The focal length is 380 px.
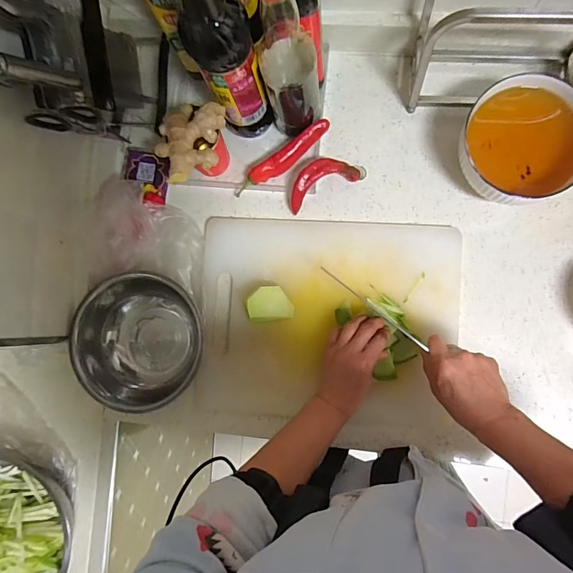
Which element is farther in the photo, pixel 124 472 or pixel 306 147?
pixel 124 472

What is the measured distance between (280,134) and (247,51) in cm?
16.4

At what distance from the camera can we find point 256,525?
0.326 m

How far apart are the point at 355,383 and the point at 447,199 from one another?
11.78 inches

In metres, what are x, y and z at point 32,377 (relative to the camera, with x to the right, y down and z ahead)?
(-0.386, 0.142, 0.606)

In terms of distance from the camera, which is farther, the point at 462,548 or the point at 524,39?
the point at 524,39

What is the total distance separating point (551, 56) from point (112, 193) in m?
0.640

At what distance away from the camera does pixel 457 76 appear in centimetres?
57.0

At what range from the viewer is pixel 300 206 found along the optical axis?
56.4 cm

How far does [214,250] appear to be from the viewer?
58.9 cm

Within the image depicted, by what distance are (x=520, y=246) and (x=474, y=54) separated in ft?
0.942

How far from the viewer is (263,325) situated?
0.556 m

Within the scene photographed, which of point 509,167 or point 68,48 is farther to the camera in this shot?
point 509,167

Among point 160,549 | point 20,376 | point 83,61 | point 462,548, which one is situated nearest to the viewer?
point 462,548

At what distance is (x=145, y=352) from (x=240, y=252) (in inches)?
8.16

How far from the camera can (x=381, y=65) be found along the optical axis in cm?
58.4

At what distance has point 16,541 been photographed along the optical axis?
0.524 meters

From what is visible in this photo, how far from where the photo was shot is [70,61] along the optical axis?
1.436 feet

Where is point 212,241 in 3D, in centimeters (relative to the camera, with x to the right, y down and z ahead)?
(-10.9, -6.5, 59.0)

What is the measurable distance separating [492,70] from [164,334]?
0.619 meters

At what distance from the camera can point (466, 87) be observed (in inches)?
22.31

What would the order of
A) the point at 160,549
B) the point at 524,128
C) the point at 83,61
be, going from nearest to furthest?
the point at 160,549, the point at 83,61, the point at 524,128

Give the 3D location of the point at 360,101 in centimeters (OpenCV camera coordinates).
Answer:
(11.2, -27.3, 58.5)
